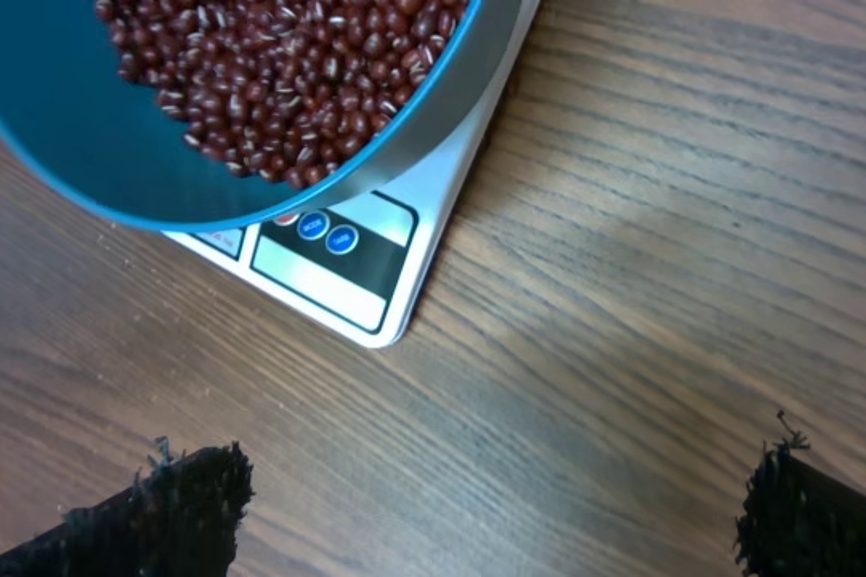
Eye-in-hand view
[INFO] the scale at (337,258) camera distance: 21.1 cm
[INFO] the blue bowl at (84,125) relative offset (hand frame): 12.5 cm left; 5.1 cm up; 8.7 cm forward
[INFO] the scale left/right of gripper: left
